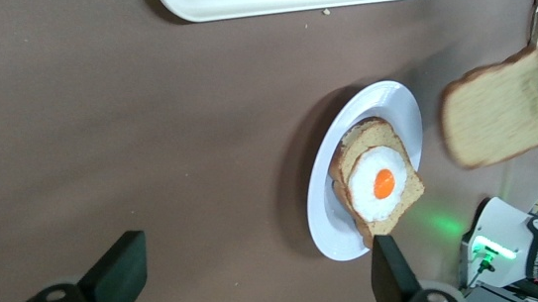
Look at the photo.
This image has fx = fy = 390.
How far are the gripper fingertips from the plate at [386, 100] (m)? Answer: approx. 0.320 m
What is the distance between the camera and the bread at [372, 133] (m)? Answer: approx. 0.450 m
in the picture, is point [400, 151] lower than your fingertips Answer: no
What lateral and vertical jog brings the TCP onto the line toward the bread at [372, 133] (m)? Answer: right by 0.113 m / up by 0.010 m
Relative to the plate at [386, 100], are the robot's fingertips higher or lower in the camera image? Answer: lower
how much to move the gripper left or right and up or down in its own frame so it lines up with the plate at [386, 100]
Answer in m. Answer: right by 0.130 m / up by 0.049 m
